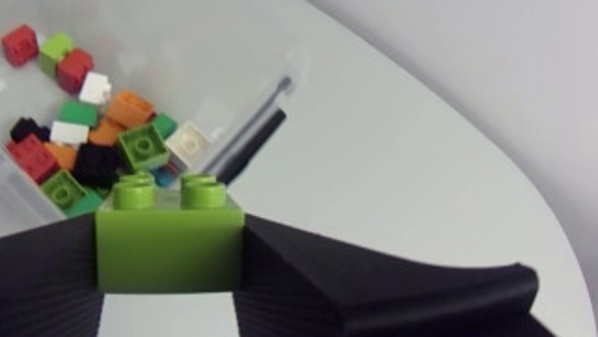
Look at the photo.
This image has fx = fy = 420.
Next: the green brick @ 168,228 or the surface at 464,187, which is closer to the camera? green brick @ 168,228
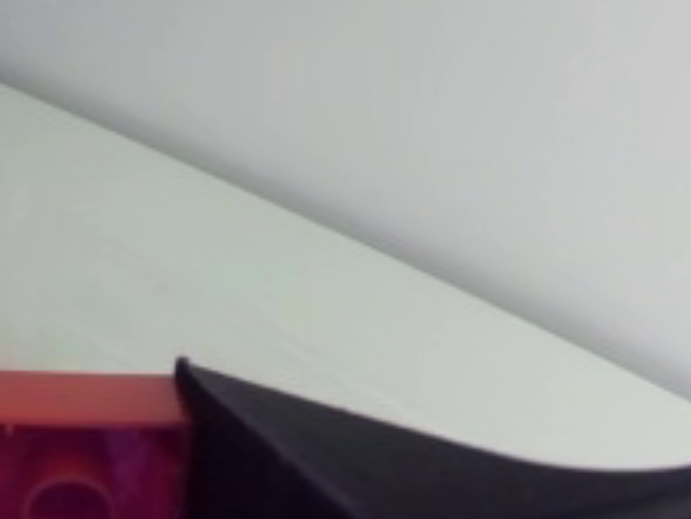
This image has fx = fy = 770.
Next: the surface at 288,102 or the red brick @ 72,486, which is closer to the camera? red brick @ 72,486
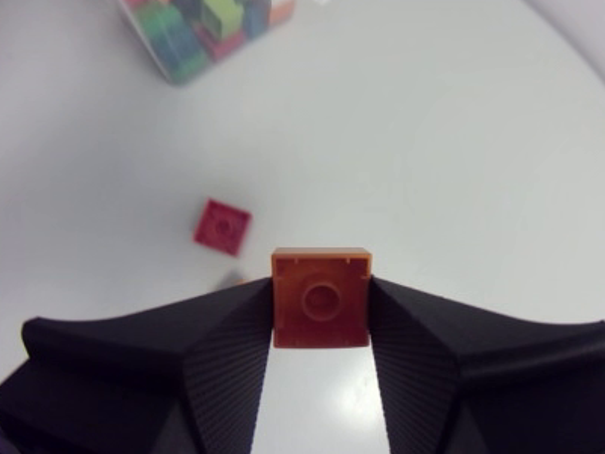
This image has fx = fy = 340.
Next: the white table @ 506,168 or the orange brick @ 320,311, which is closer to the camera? orange brick
